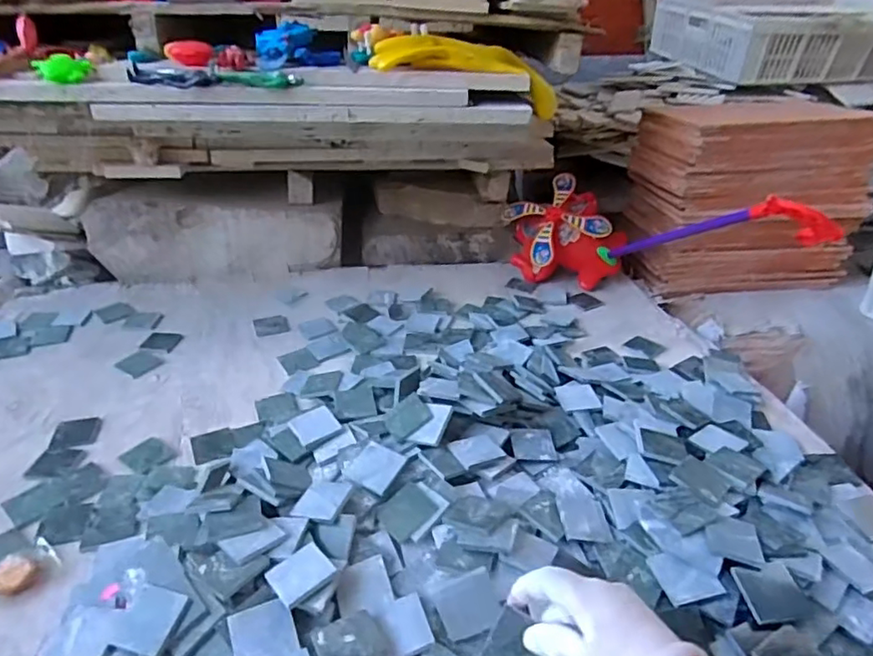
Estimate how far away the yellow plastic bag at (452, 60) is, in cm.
90.7
